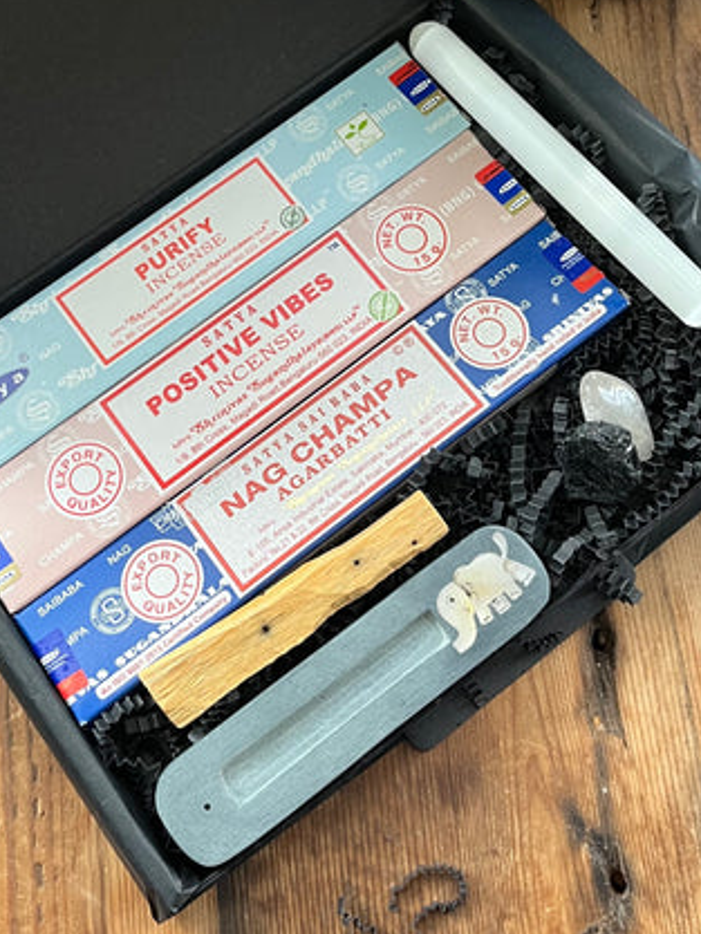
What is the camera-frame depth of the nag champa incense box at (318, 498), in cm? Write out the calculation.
Opposite edges: (45, 675), (587, 260)
True span parallel to the image plane ≈ 28.7 cm
Span in the image = √((587 − 45)² + (675 − 260)²) = 683 px
Focal length ≈ 1350 px
Distance = focal length × true span ÷ span in the image = 1350 × 28.7 ÷ 683 = 56.7 cm
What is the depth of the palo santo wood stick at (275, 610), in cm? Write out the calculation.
Opposite edges: (156, 704), (441, 515)
True span parallel to the image plane ≈ 13.7 cm
Span in the image = √((441 − 156)² + (704 − 515)²) = 342 px
Distance = focal length × true span ÷ span in the image = 1350 × 13.7 ÷ 342 = 54.1 cm
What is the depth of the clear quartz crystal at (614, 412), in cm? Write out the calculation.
Opposite edges: (578, 386), (654, 441)
True span parallel to the image plane ≈ 3.9 cm
Span in the image = √((654 − 578)² + (441 − 386)²) = 94 px
Distance = focal length × true span ÷ span in the image = 1350 × 3.9 ÷ 94 = 56.0 cm
